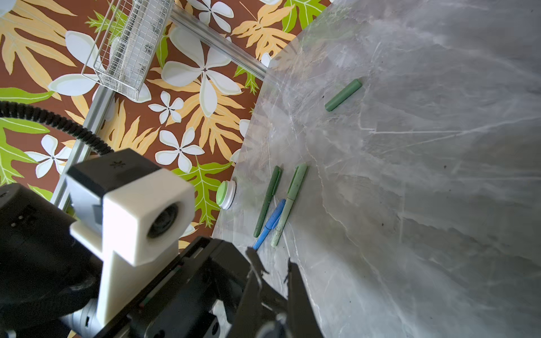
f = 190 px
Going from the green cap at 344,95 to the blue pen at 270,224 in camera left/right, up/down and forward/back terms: 10.6 cm left, 19.1 cm down and 5.9 cm forward.
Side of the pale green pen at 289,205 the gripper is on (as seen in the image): left
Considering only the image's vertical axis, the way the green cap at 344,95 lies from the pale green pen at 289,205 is up.
